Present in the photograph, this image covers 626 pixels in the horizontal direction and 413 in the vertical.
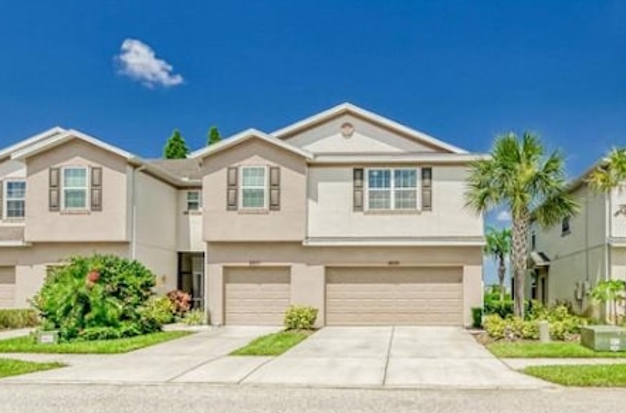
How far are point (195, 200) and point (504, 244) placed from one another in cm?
2261

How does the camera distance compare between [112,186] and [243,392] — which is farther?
[112,186]

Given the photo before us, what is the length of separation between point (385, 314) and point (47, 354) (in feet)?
34.4

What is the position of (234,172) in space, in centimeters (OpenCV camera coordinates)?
(-262, -115, 2027)

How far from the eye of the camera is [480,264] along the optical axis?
19.4m

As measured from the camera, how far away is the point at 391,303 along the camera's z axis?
65.4 feet

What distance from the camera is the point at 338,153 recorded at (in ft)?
66.4

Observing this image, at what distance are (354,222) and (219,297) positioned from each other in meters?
5.29

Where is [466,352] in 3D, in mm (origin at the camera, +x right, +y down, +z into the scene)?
(3543, 3381, 13212)

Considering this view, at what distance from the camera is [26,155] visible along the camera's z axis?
2083 cm

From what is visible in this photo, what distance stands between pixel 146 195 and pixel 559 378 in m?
16.1

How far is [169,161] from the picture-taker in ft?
88.5

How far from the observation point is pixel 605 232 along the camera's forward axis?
18825 mm

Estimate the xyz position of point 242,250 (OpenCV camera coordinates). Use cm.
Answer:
(-240, 152, 2037)

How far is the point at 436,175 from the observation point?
776 inches

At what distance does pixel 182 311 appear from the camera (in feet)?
71.2

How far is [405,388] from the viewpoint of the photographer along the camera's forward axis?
367 inches

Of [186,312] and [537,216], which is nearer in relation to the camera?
[537,216]

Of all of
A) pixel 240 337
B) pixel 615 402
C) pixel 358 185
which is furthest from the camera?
pixel 358 185

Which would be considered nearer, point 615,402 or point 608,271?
point 615,402

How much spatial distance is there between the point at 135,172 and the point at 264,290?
19.9ft

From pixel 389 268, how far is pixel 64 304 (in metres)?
10.0

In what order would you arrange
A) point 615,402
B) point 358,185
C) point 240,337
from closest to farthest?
point 615,402
point 240,337
point 358,185
